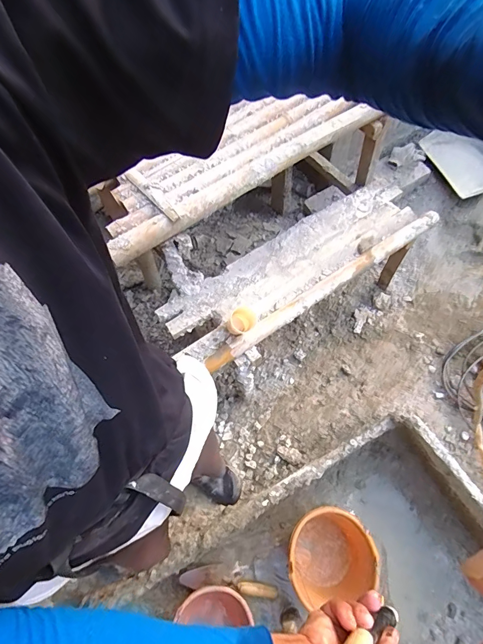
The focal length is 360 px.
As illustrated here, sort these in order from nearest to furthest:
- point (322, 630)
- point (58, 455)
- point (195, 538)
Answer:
point (58, 455) → point (322, 630) → point (195, 538)

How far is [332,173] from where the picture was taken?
1431 mm

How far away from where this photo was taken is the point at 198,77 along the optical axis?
0.208m

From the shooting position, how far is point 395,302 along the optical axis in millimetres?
1603

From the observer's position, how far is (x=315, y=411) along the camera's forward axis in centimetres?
138.2

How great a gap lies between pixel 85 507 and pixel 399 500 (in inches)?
48.63

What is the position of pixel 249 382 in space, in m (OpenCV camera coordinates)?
(0.027, 0.196, 1.179)

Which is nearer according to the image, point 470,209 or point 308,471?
point 308,471

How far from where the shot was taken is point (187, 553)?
107.3 centimetres

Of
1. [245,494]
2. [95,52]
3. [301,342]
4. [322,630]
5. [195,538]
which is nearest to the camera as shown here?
[95,52]

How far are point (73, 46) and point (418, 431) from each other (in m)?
1.213

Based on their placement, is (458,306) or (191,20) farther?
(458,306)

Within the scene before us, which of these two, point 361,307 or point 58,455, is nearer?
point 58,455

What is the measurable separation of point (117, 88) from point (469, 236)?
184.8cm

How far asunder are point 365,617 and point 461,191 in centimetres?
179.8

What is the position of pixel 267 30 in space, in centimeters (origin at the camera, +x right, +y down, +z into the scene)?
(1.5, -16.9, 21.1)

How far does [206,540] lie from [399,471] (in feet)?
2.317

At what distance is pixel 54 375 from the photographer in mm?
238

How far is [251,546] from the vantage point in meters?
1.224

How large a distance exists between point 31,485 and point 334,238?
1.167 m

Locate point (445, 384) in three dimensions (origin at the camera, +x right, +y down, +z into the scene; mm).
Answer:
(805, 247, 1436)

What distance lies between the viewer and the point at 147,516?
1.476 feet

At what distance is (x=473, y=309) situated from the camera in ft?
5.207
